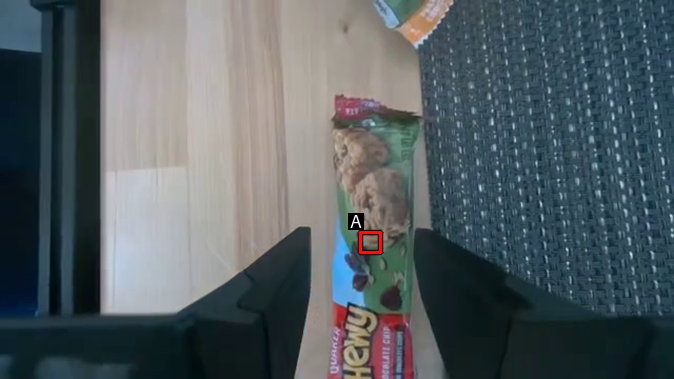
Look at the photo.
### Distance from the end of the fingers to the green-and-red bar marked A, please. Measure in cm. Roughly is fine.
1 cm

